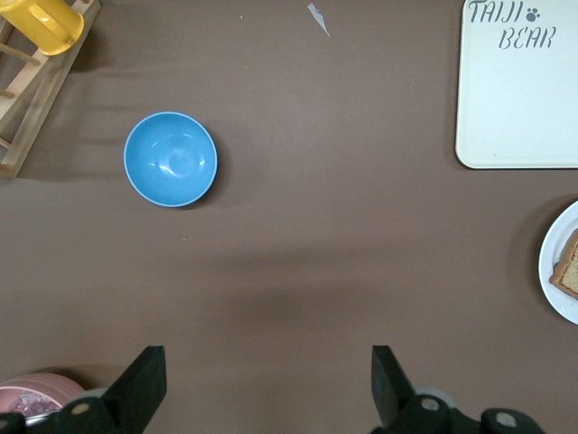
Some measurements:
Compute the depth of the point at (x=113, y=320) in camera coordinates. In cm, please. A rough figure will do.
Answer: approx. 58 centimeters
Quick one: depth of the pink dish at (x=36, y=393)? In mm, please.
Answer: approx. 539 millimeters
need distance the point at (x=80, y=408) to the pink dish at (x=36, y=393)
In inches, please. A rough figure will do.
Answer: approx. 23 inches
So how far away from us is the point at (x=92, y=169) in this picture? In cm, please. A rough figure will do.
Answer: approx. 55 centimeters
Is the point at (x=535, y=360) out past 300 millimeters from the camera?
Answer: yes
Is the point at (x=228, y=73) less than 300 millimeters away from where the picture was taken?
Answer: no
